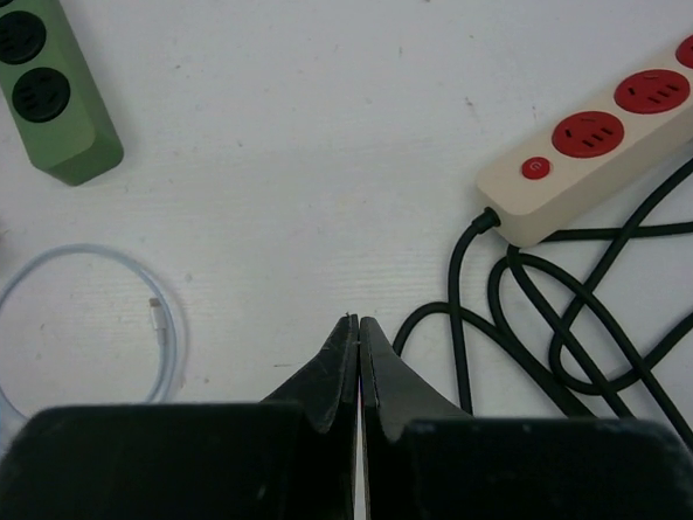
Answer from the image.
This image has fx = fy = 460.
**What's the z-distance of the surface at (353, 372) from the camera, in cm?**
9.9 cm

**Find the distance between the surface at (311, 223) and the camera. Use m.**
0.294 m

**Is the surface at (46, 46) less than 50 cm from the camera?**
yes

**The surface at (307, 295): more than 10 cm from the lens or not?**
yes

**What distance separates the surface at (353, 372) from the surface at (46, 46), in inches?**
12.7 in

